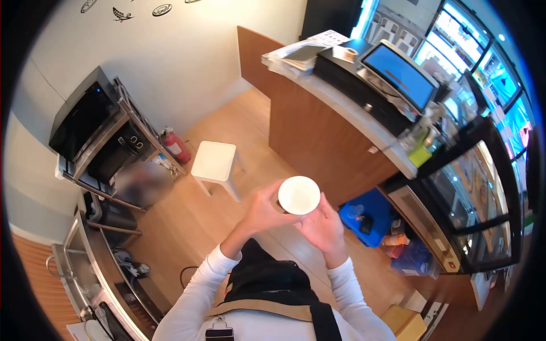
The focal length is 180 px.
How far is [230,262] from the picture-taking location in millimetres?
328

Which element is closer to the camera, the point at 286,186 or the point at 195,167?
the point at 286,186

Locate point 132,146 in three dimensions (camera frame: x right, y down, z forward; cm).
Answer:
(-88.6, -14.3, 83.8)

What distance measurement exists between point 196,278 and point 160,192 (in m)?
1.16

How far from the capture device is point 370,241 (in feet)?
3.31

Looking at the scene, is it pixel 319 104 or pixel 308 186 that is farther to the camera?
pixel 319 104

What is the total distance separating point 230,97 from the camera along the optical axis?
158.2 centimetres

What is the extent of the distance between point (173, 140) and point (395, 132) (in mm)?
1351

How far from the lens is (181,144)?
1.26m

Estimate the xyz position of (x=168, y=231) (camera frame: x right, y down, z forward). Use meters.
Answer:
(-0.895, 0.537, 1.237)

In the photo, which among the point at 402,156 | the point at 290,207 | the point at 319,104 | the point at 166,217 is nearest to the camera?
the point at 290,207

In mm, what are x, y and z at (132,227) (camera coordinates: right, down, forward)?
(-1249, 517, 1127)

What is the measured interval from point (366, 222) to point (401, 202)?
0.49 m

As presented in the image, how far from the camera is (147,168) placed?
1.05m

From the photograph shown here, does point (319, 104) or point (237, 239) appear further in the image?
point (319, 104)

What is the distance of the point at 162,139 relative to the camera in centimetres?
105.1

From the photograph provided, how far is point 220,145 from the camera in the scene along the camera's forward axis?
1005mm

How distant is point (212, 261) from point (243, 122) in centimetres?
136.8

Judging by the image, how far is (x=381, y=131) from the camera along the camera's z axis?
0.52 metres

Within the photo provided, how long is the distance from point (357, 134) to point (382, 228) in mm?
883

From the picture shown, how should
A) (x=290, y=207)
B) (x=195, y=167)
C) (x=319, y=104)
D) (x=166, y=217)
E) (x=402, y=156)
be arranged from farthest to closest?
(x=166, y=217) → (x=195, y=167) → (x=319, y=104) → (x=402, y=156) → (x=290, y=207)

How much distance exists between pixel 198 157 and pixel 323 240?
90.5 centimetres

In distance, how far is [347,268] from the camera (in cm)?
31.2
